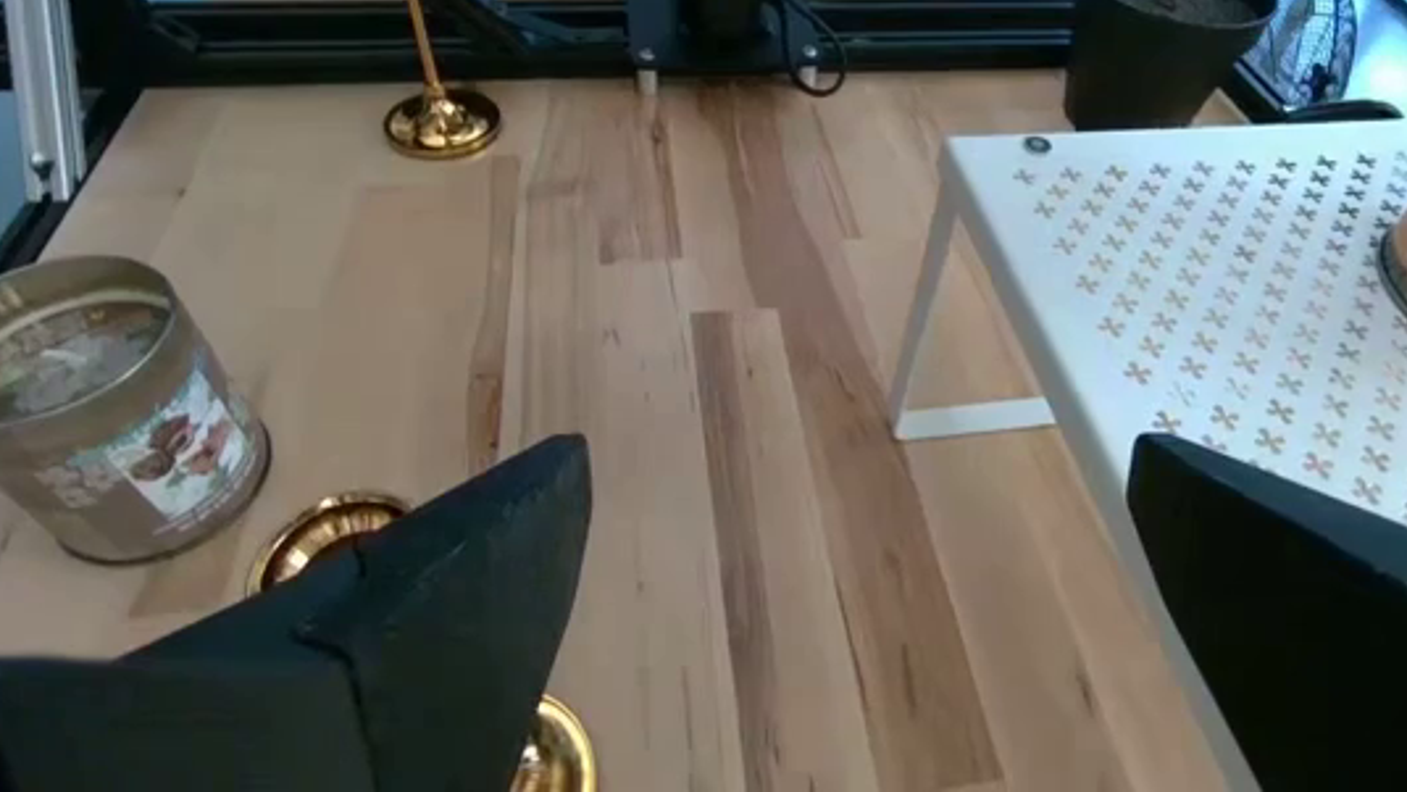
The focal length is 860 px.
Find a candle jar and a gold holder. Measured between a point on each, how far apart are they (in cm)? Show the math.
Candle jar: at (93, 414), depth ≈ 26.8 cm
Gold holder: at (445, 122), depth ≈ 50.4 cm
Difference across the image ≈ 14.8 cm
Depth difference = 50.4 - 26.8 = 23.6 cm
Total distance = √(difference across the image² + depth difference²) = √(14.8² + 23.6²) = 27.9 cm
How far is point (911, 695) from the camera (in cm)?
30.8
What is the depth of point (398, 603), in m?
0.064
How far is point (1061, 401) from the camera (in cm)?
21.6
